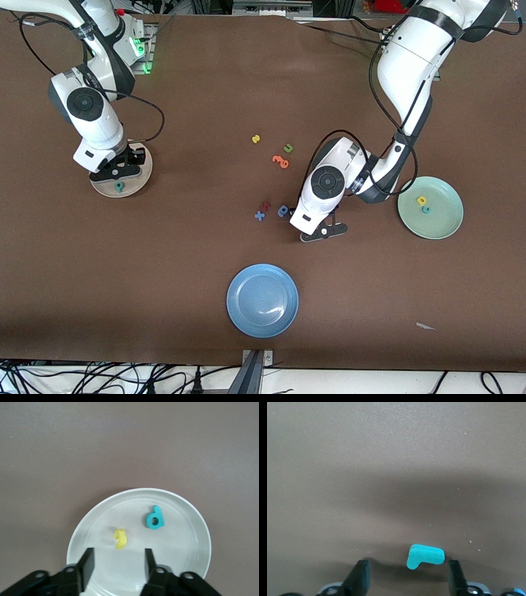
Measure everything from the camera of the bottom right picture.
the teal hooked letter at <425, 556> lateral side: Right
